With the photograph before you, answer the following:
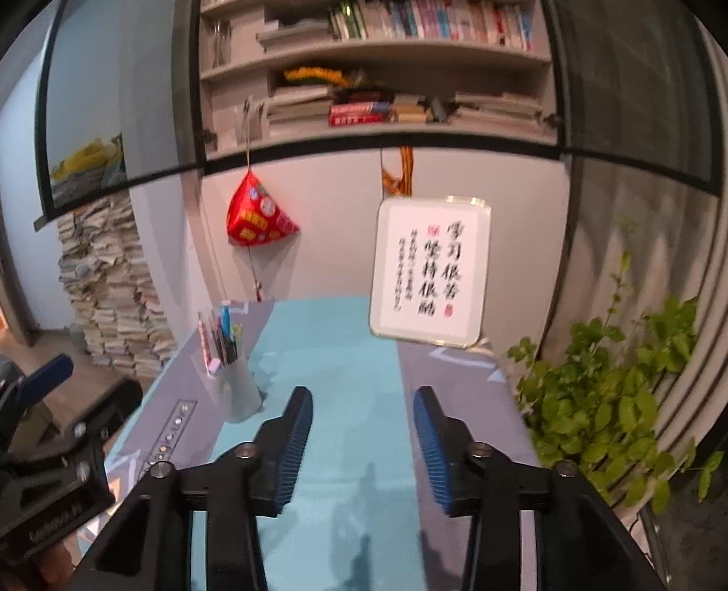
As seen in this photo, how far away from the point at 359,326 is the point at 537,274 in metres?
0.607

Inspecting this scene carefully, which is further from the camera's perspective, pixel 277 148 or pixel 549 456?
pixel 277 148

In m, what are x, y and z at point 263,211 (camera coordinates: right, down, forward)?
(-0.242, -0.205, 0.673)

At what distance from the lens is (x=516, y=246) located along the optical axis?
76.8 centimetres

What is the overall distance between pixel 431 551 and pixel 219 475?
0.829ft

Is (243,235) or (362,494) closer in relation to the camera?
(362,494)

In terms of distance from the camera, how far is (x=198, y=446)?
1.027 feet

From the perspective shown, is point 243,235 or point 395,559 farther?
point 243,235

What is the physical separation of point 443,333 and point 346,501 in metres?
0.308

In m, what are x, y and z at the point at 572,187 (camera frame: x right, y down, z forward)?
(0.609, -0.331, 0.679)

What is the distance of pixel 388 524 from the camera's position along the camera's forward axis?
22.7cm

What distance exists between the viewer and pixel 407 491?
260mm

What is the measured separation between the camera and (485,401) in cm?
36.1

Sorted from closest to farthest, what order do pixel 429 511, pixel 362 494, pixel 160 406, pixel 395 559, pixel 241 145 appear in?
1. pixel 395 559
2. pixel 429 511
3. pixel 362 494
4. pixel 160 406
5. pixel 241 145

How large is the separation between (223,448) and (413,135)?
770 millimetres

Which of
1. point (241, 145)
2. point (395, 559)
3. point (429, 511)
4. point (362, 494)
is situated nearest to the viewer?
point (395, 559)

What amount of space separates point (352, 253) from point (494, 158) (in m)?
0.468

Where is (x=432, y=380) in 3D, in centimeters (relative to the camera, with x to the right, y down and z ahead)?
(9.9, 12.2, 41.1)

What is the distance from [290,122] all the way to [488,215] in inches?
23.53

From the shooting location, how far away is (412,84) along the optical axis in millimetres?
795

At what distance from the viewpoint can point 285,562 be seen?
18.8 centimetres

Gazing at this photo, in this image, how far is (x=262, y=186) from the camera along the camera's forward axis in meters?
0.704

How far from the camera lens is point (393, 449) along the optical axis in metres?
0.312
